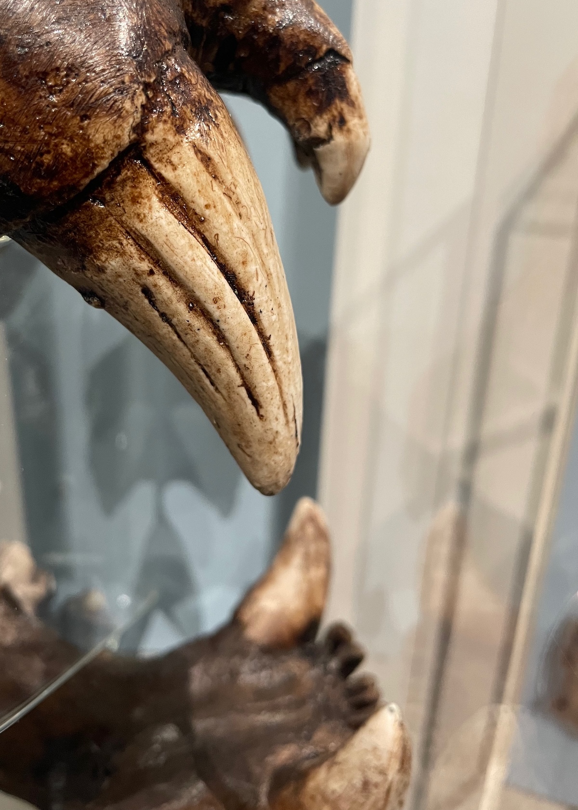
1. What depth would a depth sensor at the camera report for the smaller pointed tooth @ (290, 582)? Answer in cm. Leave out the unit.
16.4
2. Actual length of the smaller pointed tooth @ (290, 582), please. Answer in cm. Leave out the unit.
3.5
